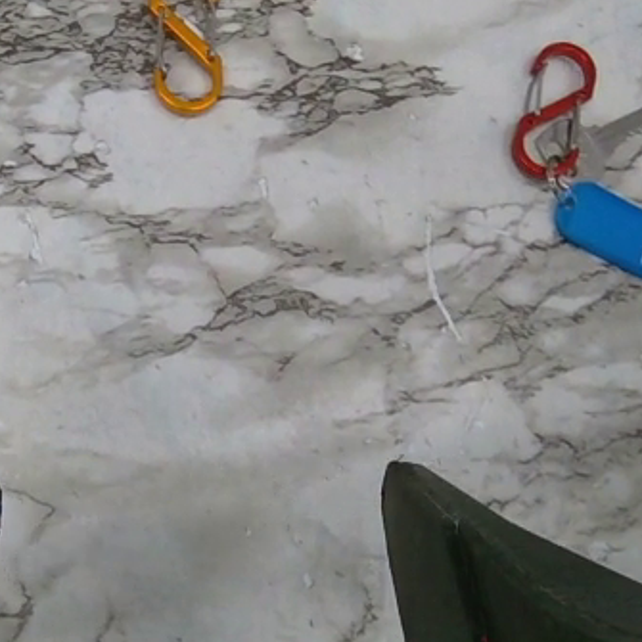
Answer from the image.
If the gripper swept sideways toward the red clip, which of its sides, right or left, would the gripper reach first, as seen from the camera?
1. right 2. left

2. left

To set a cup down right next to the red clip, which side of the image should it go on, left or right?
1. left 2. right

2. right

